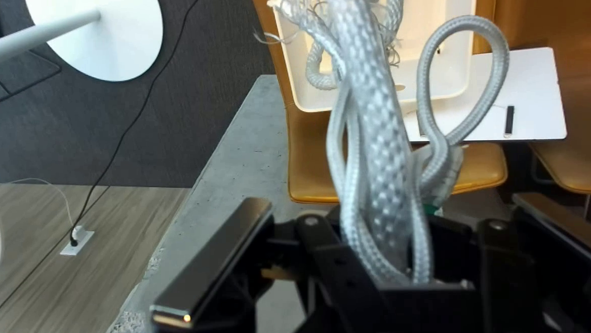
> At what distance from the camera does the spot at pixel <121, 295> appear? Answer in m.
about 1.519 m
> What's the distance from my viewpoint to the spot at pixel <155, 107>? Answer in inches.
about 68.4 in
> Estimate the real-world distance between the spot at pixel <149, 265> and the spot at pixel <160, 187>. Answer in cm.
about 129.8 cm
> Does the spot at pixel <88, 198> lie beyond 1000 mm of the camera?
yes
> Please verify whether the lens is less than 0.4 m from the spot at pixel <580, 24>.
no
